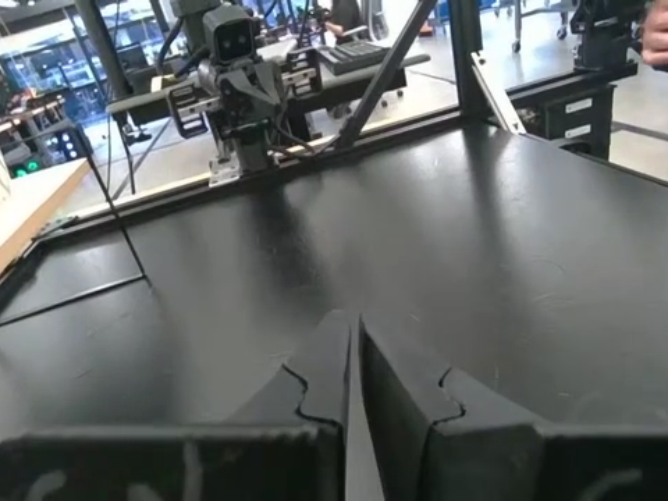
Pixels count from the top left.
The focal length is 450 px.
Find the distance between the spot at x=308, y=361 and the camera. Report lengths in cm. Answer: 7.6 centimeters
What's nearer the camera in this picture, the spot at x=606, y=383 or the spot at x=42, y=320? Answer: the spot at x=606, y=383
Guess how far the spot at x=528, y=350 is from the lens. Report lengths in cm. Answer: 28.1 centimeters
